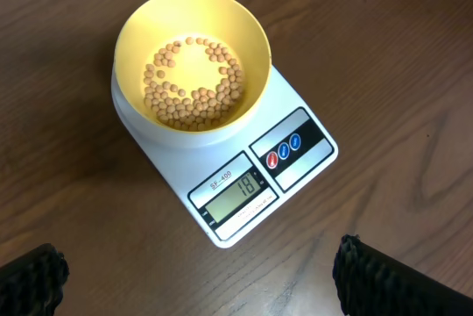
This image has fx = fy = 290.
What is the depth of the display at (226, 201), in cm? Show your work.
True size ≈ 5.1 cm
Edge pixels: (211, 214), (254, 180)
Apparent size = sqrt((254 - 211)^2 + (214 - 180)^2) = 55 px
Distance = focal length * true size / apparent size = 290 * 5.1 / 55 = 26.9 cm
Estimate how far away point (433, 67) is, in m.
0.315
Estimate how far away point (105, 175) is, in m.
0.280
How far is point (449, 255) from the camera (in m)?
0.274
